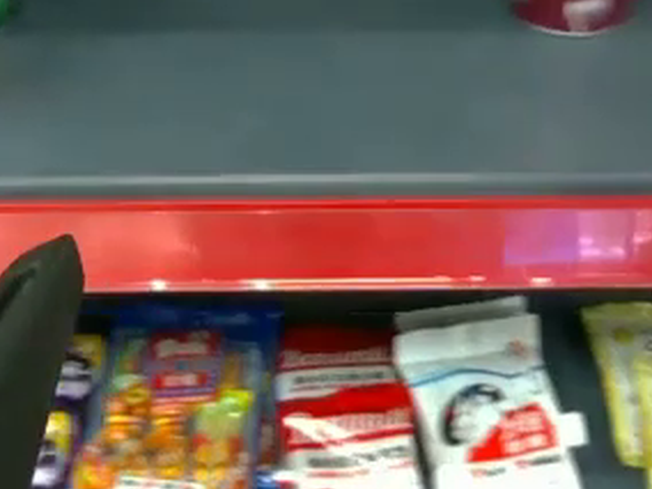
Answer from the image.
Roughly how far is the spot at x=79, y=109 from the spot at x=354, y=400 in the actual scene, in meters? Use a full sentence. distance from the spot at x=79, y=109 to the spot at x=354, y=400 is roughly 0.409 metres
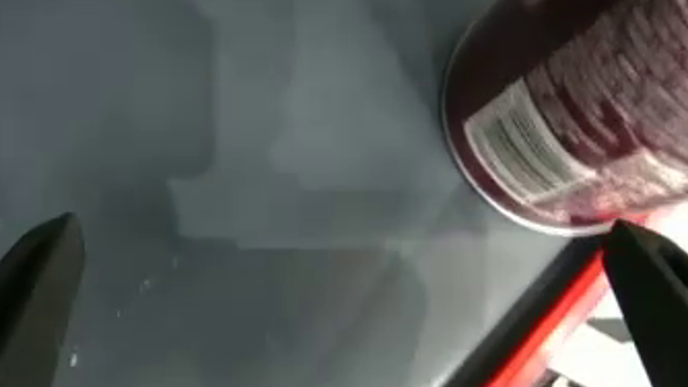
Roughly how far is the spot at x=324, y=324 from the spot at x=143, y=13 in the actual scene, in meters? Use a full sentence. distance from the spot at x=324, y=324 to the spot at x=143, y=13 is roughly 0.096 metres
